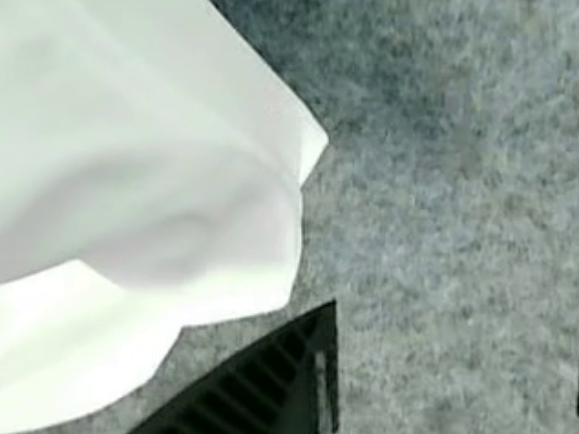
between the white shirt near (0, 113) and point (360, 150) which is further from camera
Point (360, 150)

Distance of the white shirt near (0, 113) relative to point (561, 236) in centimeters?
9.6 cm

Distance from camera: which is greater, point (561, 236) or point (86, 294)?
Point (561, 236)

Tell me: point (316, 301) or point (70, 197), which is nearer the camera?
Point (70, 197)

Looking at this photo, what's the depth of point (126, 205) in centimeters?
11.0 cm

